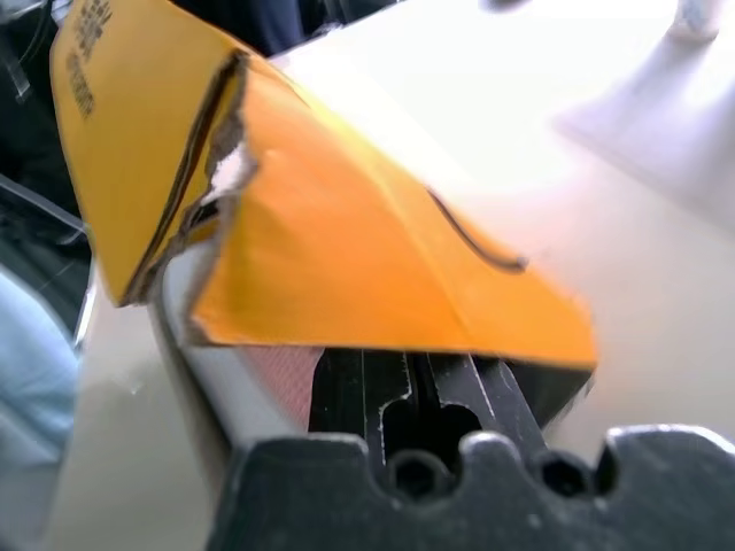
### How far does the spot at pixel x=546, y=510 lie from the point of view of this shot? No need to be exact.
4 cm or so.

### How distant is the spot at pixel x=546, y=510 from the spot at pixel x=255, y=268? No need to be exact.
It's about 5 cm.

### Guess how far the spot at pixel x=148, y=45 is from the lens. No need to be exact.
About 11 cm.

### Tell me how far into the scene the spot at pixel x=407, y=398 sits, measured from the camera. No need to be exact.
I'd say 6 cm.

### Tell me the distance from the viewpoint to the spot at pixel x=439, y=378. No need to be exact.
7 cm, roughly.

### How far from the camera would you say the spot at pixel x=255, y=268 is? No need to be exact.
The depth is 7 cm.

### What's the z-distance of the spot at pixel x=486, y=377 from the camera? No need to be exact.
About 7 cm from the camera.

